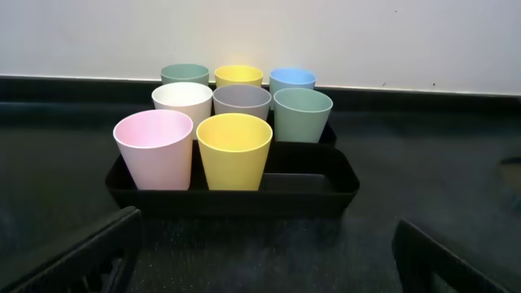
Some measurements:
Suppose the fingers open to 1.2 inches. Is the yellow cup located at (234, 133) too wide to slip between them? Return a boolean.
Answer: True
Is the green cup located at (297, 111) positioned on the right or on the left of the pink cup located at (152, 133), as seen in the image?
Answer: Right.
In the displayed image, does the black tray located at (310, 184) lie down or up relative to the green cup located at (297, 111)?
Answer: Down.
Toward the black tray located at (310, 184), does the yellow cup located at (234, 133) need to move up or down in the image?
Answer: Down.
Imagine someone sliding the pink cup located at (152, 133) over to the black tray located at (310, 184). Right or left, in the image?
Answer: Right.
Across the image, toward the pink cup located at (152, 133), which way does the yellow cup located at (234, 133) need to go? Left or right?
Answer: Left.
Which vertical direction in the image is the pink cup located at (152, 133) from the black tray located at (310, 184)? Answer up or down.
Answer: Up.
